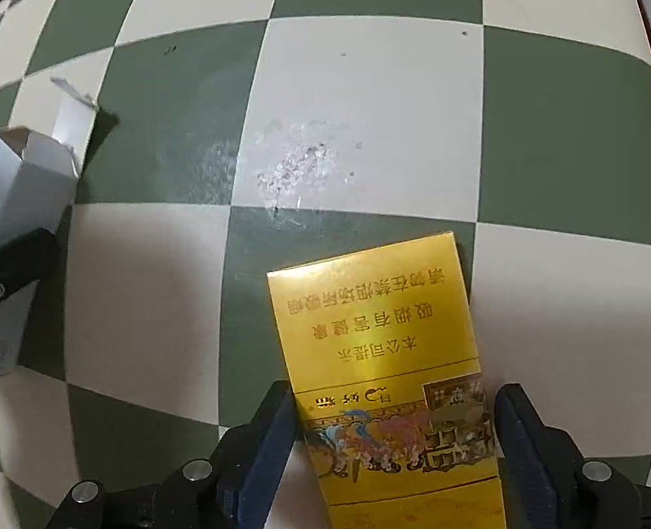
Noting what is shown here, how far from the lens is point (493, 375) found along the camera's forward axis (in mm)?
126

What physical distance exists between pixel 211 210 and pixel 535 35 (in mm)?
143

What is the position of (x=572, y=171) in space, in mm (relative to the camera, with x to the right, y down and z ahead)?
(85, -34, 122)

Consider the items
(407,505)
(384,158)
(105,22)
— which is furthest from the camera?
(105,22)

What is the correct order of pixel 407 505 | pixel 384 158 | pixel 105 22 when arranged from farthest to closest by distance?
pixel 105 22, pixel 384 158, pixel 407 505

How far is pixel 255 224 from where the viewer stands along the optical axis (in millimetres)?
146

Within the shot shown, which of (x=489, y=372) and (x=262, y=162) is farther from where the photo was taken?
(x=262, y=162)

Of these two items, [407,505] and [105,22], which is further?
[105,22]

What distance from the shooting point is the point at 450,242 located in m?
0.115

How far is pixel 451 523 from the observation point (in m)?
0.108

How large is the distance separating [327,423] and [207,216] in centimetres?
8.7

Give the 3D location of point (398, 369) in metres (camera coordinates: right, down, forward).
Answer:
(0.021, 0.031, 0.115)

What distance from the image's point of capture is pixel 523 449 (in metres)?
0.082

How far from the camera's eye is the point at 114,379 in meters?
0.159

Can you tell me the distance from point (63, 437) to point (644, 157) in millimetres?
295

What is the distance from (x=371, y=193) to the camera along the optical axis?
13.7cm

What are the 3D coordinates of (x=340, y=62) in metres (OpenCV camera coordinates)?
(0.003, -0.077, 0.142)

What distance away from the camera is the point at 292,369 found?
12.1 centimetres

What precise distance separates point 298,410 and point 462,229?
0.260ft

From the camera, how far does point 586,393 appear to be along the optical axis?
0.386 feet

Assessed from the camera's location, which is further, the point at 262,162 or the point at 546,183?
the point at 262,162

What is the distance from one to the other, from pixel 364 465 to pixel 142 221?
126 millimetres
